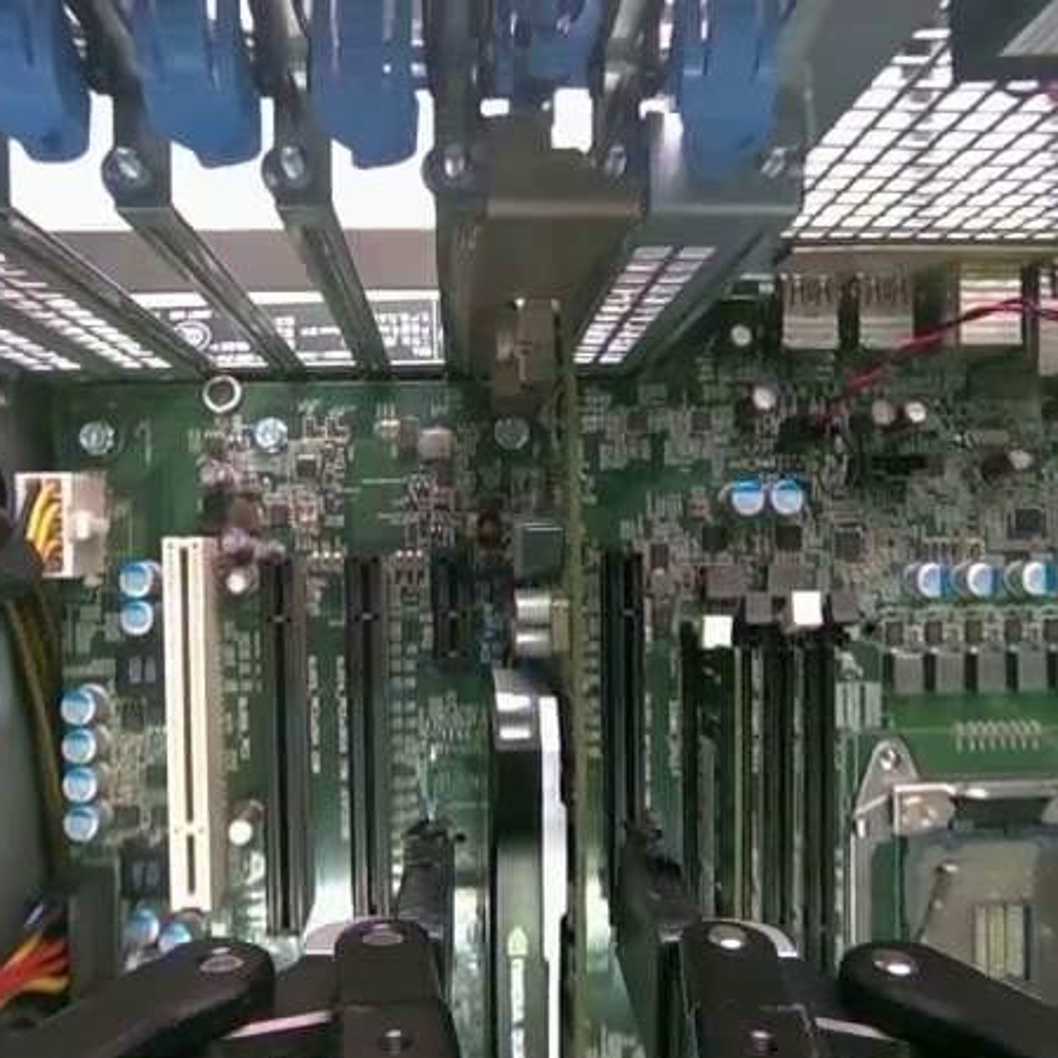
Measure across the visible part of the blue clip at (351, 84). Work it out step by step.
True size ≈ 1.1 cm
Edges: (312, 86), (413, 81)
Size in the image = √((413 - 312)² + (86 - 81)²) = 101 px
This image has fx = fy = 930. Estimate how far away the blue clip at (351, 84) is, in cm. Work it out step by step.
Distance from the camera = focal length · true size / size in the image = 930 · 1.1 / 101 = 10.1 cm
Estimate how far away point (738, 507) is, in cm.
21.9
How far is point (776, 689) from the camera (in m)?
0.23
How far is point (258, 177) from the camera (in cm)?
11.7
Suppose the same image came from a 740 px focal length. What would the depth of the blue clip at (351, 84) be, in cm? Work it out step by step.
Distance from the camera = focal length · true size / size in the image = 740 · 1.1 / 101 = 8.1 cm
